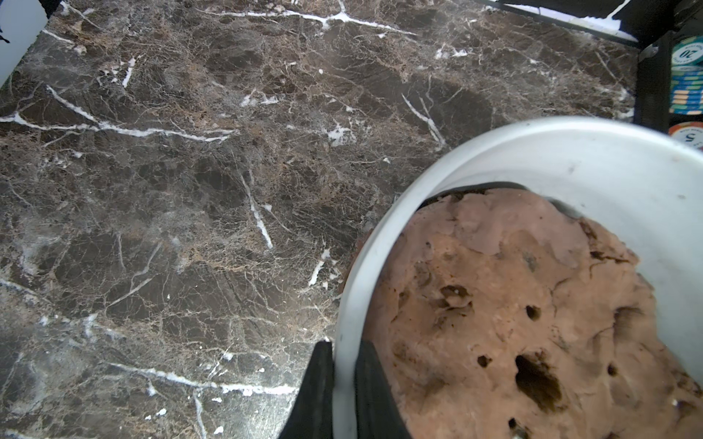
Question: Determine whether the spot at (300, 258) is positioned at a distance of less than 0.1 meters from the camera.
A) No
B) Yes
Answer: A)

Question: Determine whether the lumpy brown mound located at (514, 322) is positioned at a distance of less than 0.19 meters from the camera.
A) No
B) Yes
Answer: B)

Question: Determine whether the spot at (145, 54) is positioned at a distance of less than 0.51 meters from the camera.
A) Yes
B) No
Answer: A)

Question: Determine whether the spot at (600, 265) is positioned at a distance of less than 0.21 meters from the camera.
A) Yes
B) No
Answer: A)

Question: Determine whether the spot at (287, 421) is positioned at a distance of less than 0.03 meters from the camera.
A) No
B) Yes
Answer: A)

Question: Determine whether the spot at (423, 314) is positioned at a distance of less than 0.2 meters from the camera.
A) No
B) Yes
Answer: B)

